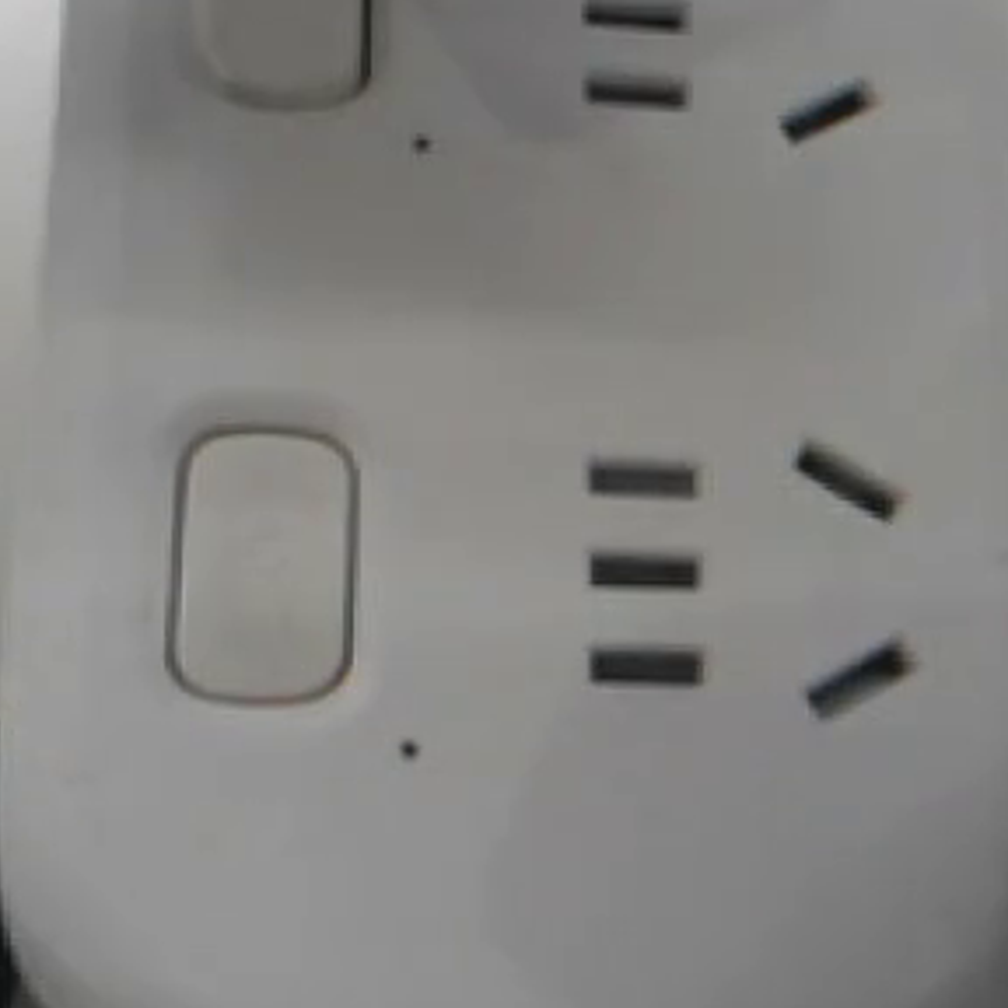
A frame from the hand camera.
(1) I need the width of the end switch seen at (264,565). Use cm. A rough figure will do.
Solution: 1 cm.
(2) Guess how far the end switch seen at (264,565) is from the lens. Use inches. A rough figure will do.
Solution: 4 in.
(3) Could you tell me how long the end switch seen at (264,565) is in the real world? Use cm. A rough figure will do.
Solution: 2 cm.
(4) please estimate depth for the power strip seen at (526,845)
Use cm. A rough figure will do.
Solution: 10 cm.
